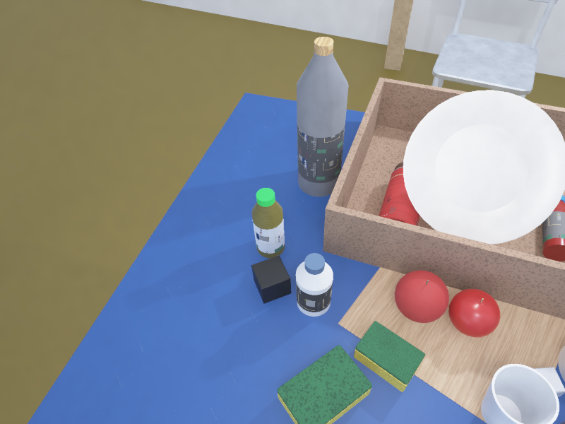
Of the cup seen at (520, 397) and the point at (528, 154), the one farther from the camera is the point at (528, 154).
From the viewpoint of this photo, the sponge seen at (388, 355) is 616 millimeters away.
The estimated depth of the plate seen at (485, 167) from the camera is 715 millimeters.
